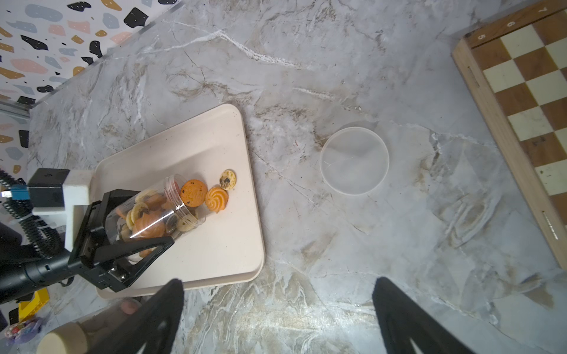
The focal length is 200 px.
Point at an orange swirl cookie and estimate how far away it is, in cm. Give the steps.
Pixel: (217, 196)
Endpoints: (206, 196), (226, 202)
Apparent size = sqrt((226 - 206)^2 + (202 - 196)^2) = 21 px
Real size: about 3.5 cm
Distance from the camera = focal length * real size / apparent size = 200 * 3.5 / 21 = 33.3 cm
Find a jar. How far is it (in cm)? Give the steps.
Pixel: (154, 214)
Endpoints: (138, 192), (161, 236)
Apparent size = sqrt((161 - 138)^2 + (236 - 192)^2) = 50 px
Real size: about 6.7 cm
Distance from the camera = focal length * real size / apparent size = 200 * 6.7 / 50 = 26.8 cm
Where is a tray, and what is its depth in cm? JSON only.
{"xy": [219, 255], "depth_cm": 31.8}
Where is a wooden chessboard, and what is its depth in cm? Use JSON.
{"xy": [511, 57], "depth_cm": 20.0}
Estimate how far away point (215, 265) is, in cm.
31.9
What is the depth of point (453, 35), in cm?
24.6
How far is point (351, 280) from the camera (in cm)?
25.1
